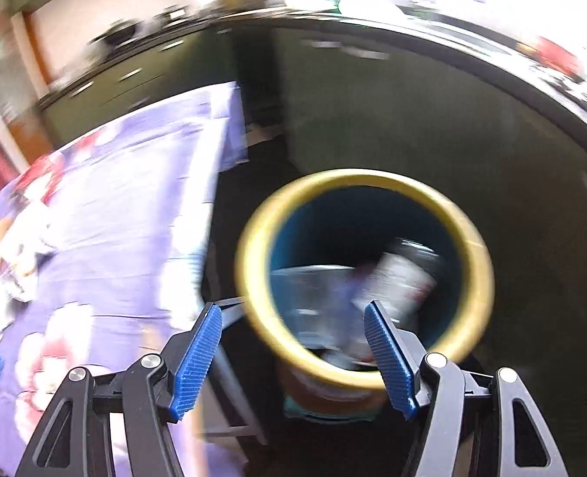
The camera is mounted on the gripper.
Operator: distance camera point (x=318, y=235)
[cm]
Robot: Its depth is about 33.2 centimeters.
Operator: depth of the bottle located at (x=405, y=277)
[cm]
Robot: That's 25.9 centimeters.
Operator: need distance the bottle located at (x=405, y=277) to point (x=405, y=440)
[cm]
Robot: Approximately 68.2 centimeters.
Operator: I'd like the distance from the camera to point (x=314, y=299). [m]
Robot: Maybe 0.282 meters.
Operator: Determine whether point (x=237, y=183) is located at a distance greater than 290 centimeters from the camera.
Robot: no
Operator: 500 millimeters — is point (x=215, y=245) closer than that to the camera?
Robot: no
